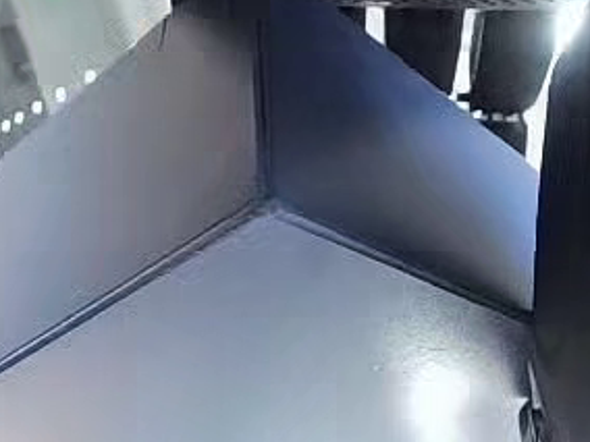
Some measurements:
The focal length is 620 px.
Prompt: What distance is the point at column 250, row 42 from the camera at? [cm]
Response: 8.2 centimeters

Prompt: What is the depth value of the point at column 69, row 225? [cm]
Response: 9.1 centimeters

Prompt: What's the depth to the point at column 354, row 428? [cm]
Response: 9.9 centimeters

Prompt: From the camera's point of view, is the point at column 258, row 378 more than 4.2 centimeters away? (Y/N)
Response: Y

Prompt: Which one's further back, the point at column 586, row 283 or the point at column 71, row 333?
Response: The point at column 71, row 333

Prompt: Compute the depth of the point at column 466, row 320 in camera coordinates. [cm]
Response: 8.0 centimeters

